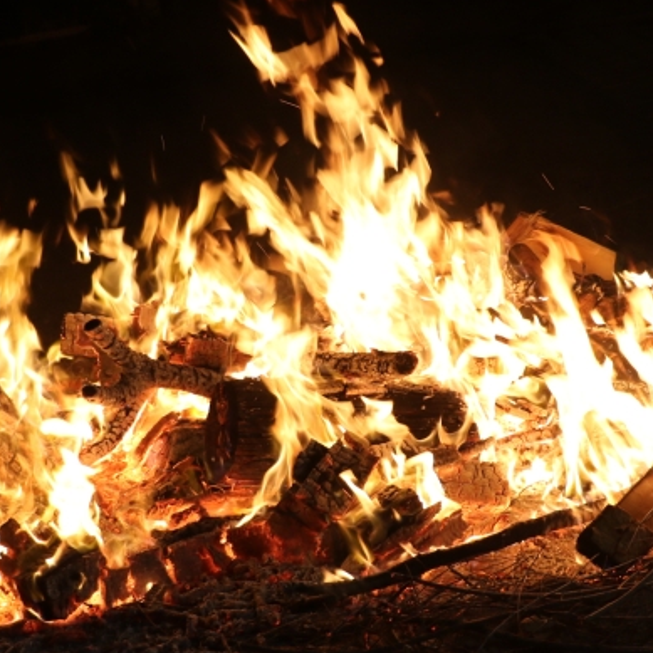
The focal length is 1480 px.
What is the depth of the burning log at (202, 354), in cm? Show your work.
Edge pixels: (167, 344), (250, 357)
Actual size ≈ 27.4 cm
Size in the image = √((250 - 167)² + (357 - 344)²) = 84 px
Depth = focal length · actual size / size in the image = 1480 · 27.4 / 84 = 482.8 cm
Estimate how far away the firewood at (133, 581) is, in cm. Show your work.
Edge pixels: (104, 599), (168, 571)
Actual size ≈ 18.8 cm
Size in the image = √((168 - 104)² + (599 - 571)²) = 70 px
Depth = focal length · actual size / size in the image = 1480 · 18.8 / 70 = 397.5 cm
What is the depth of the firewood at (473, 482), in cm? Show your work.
Edge pixels: (441, 482), (508, 482)
Actual size ≈ 20.0 cm
Size in the image = 508 - 441 = 67 px
Depth = focal length · actual size / size in the image = 1480 · 20.0 / 67 = 441.8 cm
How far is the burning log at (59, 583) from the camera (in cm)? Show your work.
Edge pixels: (17, 581), (98, 581)
Actual size ≈ 21.3 cm
Size in the image = 98 - 17 = 81 px
Depth = focal length · actual size / size in the image = 1480 · 21.3 / 81 = 389.2 cm
